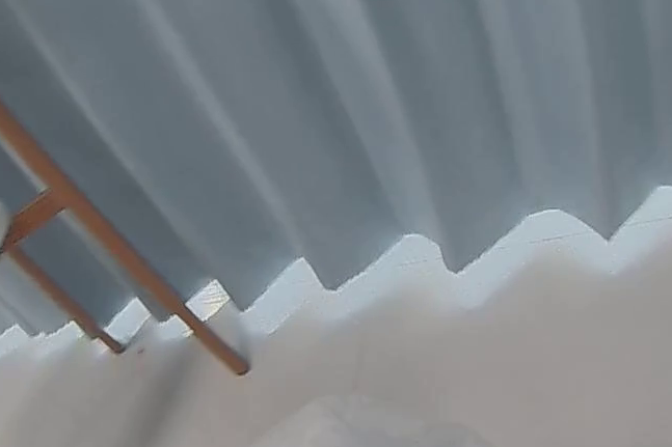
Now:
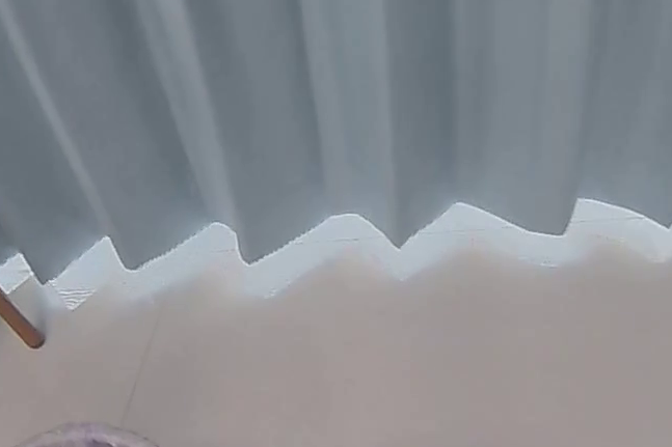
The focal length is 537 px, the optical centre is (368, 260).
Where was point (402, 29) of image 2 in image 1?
[596, 12]
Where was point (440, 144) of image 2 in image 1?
[642, 128]
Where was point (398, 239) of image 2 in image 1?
[607, 231]
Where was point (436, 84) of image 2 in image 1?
[634, 65]
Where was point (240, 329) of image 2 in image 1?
[450, 341]
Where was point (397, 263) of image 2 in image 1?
[605, 257]
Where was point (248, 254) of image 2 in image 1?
[453, 263]
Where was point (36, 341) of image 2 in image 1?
[242, 368]
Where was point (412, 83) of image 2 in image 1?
[611, 67]
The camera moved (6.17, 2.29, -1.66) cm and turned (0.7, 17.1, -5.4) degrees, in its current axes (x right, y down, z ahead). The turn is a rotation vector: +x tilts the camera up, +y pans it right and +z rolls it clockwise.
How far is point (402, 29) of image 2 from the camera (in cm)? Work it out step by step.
In image 1: (596, 12)
Lens distortion: too large to triangulate
Depth by eye: about 56.6 cm
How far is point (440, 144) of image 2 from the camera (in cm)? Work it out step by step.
In image 1: (642, 128)
Lens distortion: too large to triangulate
Depth by eye: about 71.3 cm
